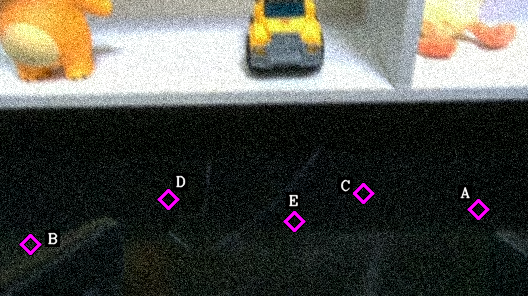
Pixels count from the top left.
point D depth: 337 millimeters
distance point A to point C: 93 millimeters
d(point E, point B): 206 millimeters
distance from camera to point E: 307 millimeters
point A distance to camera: 302 millimeters
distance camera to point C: 327 millimeters
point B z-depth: 306 millimeters
